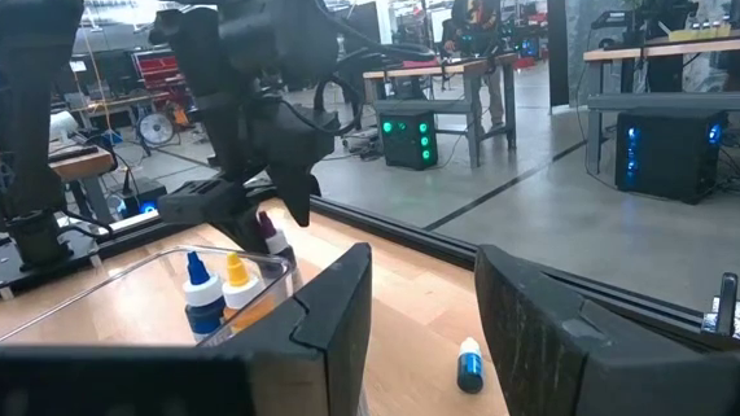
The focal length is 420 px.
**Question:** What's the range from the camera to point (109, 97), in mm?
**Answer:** Maybe 4586 mm.

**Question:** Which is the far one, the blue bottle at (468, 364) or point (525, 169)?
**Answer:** Looks like point (525, 169).

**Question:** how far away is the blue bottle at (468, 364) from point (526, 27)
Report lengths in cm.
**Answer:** It's about 523.5 cm.

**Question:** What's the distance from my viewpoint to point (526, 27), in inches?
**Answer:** It's 185.9 in away.

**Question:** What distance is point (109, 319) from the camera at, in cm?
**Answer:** Around 48.8 cm.

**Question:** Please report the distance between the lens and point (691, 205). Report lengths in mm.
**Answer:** About 2231 mm.

